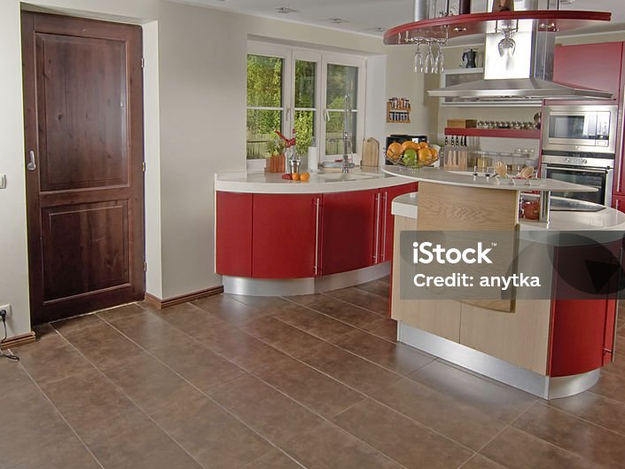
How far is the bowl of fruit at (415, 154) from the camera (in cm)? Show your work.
Endpoints: (385, 154), (439, 154)
Physical size: about 34.6 cm
Size in pixels = 439 - 385 = 54 px
Focal length: about 520 px
Distance = focal length * physical size / size in pixels = 520 * 34.6 / 54 = 333.2 cm
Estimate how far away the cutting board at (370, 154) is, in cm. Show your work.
Endpoints: (372, 137), (369, 167)
Physical size: about 31.5 cm
Size in pixels = sqrt((372 - 369)^2 + (167 - 137)^2) = 30 px
Distance = focal length * physical size / size in pixels = 520 * 31.5 / 30 = 546.0 cm
